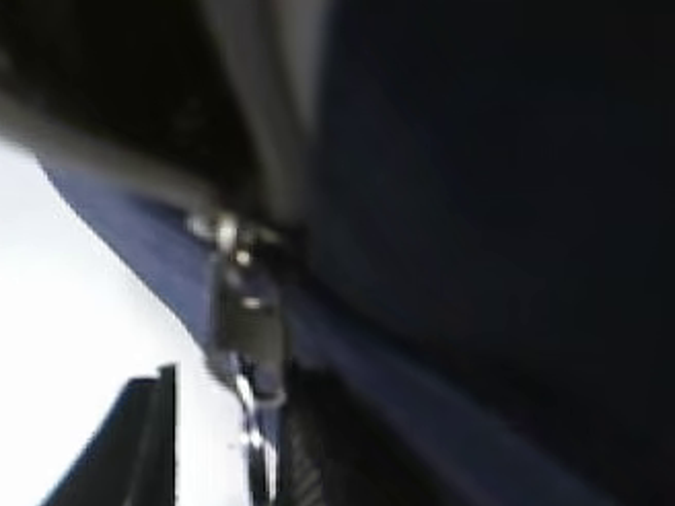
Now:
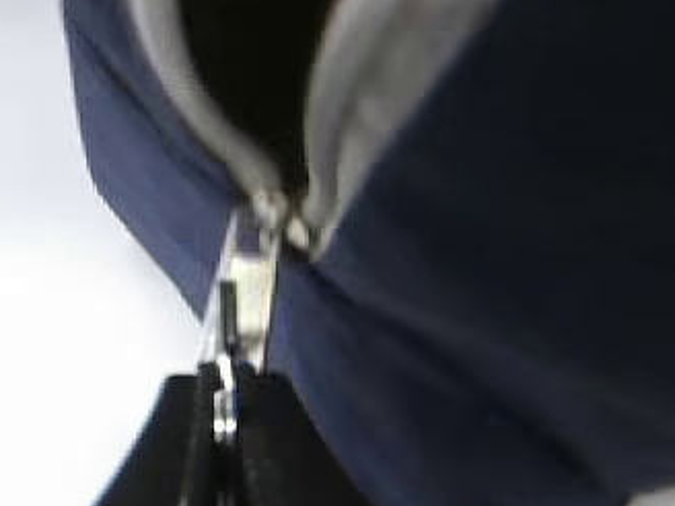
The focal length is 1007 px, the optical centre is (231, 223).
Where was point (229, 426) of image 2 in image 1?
moved
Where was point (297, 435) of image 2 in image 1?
on the gripper
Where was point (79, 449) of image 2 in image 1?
out of view
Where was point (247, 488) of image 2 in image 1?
on the gripper
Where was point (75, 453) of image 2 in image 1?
out of view
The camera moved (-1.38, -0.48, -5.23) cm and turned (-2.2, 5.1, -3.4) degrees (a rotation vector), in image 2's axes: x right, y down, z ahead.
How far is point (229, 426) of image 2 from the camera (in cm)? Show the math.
In image 1: it moved, so can't triangulate
Depth by eye ≈ 10.1 cm
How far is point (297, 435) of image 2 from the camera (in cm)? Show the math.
In image 1: it moves with the camera, so can't triangulate
Depth by eye ≈ 9.9 cm
